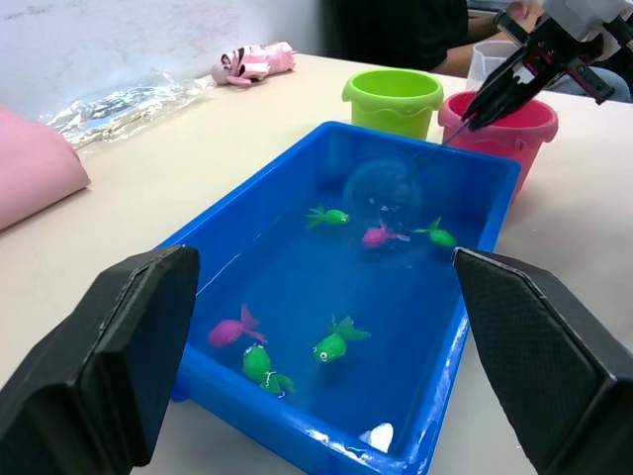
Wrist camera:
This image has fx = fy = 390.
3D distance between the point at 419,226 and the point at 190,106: 526 millimetres
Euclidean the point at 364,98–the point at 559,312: 421 millimetres
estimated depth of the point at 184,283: 87 millimetres
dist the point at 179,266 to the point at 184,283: 5 millimetres
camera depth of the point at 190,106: 712 millimetres
